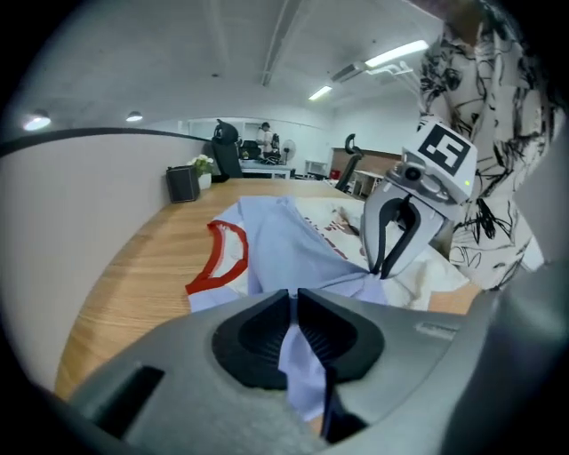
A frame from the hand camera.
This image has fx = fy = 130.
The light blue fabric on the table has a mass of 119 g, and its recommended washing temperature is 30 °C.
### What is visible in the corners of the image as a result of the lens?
Dark, rounded vignetting

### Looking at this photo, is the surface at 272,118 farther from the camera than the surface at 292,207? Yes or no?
yes

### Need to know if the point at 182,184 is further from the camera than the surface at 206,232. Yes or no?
yes

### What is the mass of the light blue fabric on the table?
The light blue fabric has a mass of 119 g.

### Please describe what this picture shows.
A wide-angle view from a gripper shows pale garments being handled on a wooden table in an office-like room, with a second gripper bearing a black-and-white marker at the right.

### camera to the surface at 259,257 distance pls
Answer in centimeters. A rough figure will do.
21 centimeters

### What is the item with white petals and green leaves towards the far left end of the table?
A potted plant with white flowers

